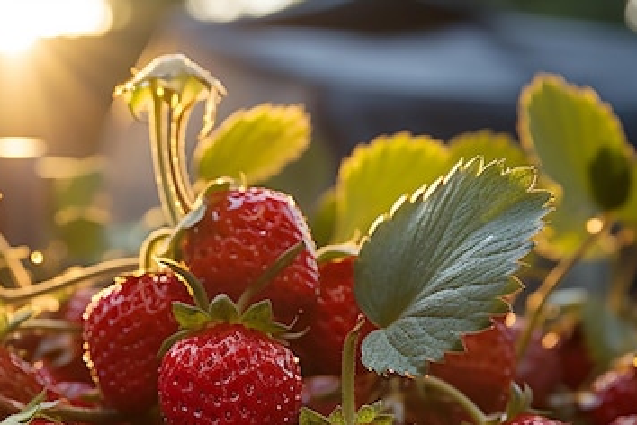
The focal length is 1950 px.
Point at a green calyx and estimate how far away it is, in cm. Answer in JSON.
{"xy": [227, 305], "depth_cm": 42.6}
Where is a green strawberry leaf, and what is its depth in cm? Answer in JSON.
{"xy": [445, 263], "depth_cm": 41.8}
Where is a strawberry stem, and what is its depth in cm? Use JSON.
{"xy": [170, 121], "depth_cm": 46.9}
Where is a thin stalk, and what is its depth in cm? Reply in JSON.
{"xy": [67, 280], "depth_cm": 47.3}
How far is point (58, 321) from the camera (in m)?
0.49
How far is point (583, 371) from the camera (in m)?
0.58
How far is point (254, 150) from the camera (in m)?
0.52
